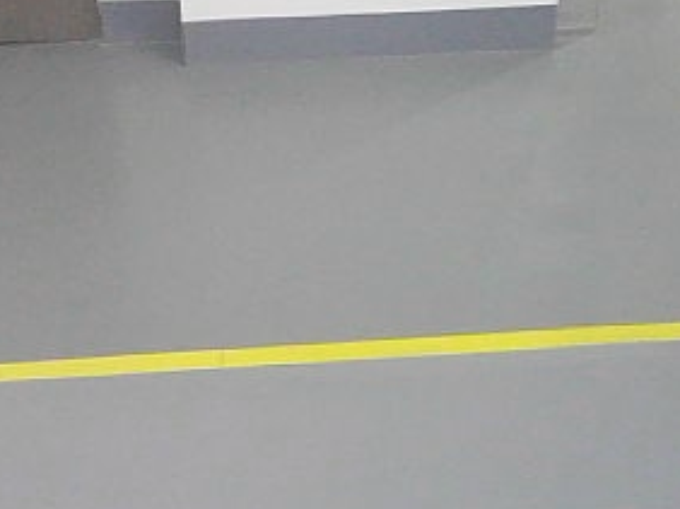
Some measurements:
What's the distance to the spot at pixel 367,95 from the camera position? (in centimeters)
285.1 cm from the camera.
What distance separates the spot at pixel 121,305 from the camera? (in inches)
Approximately 78.8 in.
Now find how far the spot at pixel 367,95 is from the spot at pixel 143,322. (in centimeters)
My estimate is 109.5 cm.
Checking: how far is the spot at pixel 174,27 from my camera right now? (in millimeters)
Estimated at 3286 mm.
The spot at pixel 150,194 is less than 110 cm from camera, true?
No
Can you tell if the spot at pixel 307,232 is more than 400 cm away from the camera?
No
